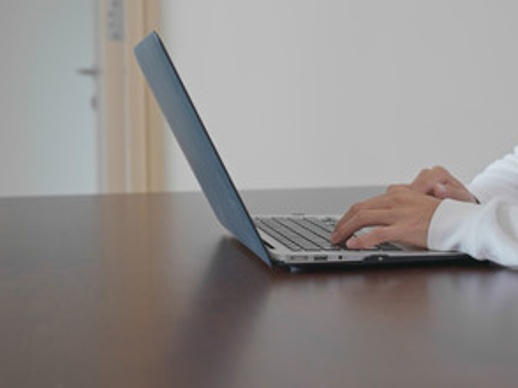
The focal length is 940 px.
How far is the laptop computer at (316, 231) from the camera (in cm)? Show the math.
Endpoints: (150, 33), (464, 258)
Physical size ≈ 35.4 cm
Apparent size = √((464 − 150)² + (258 − 33)²) = 386 px
Depth = focal length × physical size ÷ apparent size = 940 × 35.4 ÷ 386 = 86.2 cm
